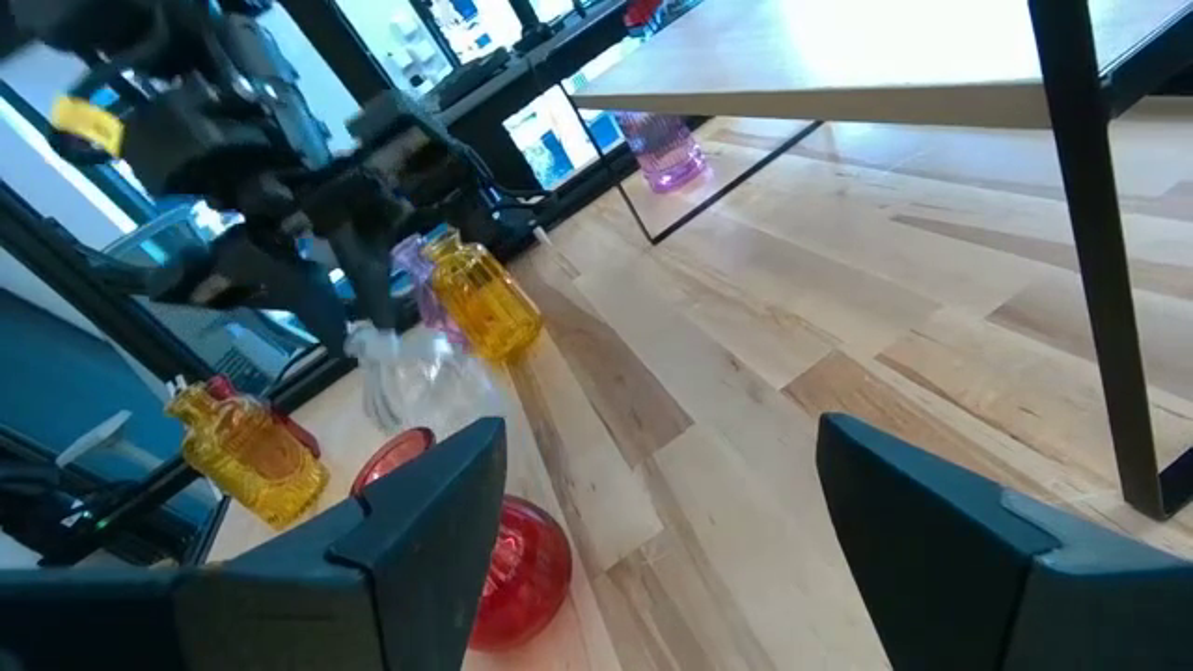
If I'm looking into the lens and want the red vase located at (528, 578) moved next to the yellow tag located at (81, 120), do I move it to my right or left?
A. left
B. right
B

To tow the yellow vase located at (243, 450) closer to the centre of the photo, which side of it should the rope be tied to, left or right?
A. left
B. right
B

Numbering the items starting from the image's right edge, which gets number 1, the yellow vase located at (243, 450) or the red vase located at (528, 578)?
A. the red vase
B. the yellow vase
A

